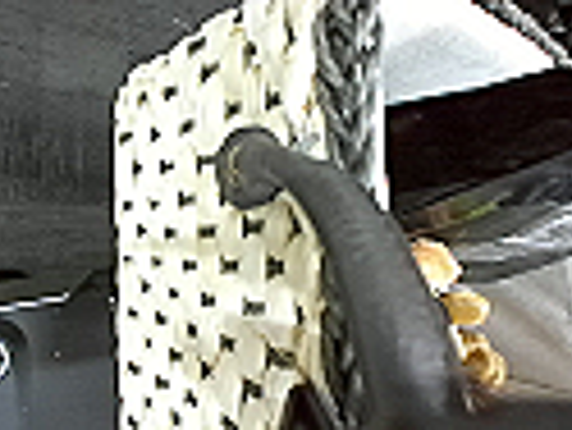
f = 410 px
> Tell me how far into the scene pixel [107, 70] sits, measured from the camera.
31.5 inches
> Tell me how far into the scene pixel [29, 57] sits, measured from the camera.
27.9 inches
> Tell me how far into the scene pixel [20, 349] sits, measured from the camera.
17.8 inches
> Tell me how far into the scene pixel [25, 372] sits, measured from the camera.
17.8 inches
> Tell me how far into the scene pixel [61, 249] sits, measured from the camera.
29.0 inches
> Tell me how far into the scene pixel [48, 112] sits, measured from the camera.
28.6 inches
